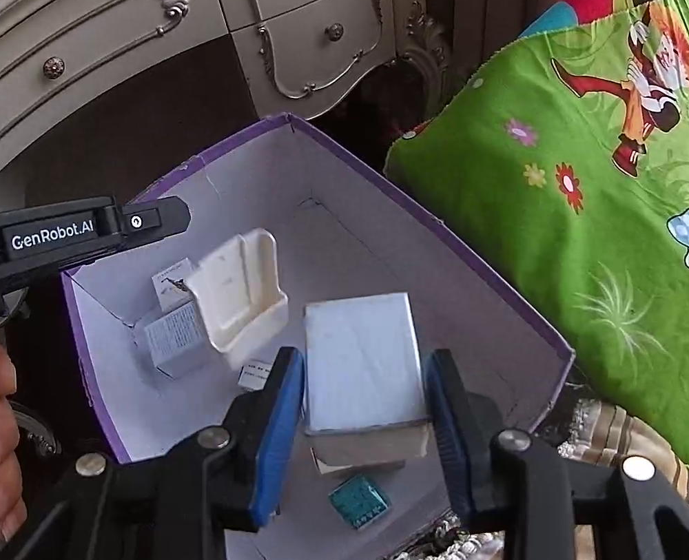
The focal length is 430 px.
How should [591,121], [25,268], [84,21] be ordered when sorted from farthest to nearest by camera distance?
[84,21]
[591,121]
[25,268]

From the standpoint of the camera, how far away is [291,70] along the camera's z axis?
0.551m

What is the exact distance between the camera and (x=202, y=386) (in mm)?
344

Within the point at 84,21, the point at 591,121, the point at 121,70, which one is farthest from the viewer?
the point at 121,70

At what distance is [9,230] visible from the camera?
0.089 meters

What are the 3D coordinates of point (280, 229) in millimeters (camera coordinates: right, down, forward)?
(-64, -50, 417)

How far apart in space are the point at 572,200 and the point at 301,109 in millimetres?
469

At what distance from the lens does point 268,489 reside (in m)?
0.076

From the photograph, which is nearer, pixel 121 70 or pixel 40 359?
pixel 121 70

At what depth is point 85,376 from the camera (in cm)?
23.8

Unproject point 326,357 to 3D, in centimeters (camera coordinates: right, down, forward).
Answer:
(-0.5, 2.2, 12.1)

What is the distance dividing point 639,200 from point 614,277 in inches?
2.96

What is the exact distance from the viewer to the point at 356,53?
0.597 m

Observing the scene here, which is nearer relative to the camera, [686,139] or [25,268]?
[25,268]

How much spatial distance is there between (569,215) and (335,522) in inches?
10.68

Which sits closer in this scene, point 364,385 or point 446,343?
point 364,385

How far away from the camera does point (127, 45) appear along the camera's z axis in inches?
16.04

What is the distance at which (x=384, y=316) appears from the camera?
0.127 meters

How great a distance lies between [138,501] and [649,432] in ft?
0.769

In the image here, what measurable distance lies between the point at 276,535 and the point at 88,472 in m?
0.263

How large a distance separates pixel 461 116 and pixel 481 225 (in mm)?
86

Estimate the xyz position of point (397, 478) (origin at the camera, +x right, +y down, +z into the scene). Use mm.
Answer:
(37, 148, 288)

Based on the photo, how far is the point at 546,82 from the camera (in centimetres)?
27.1
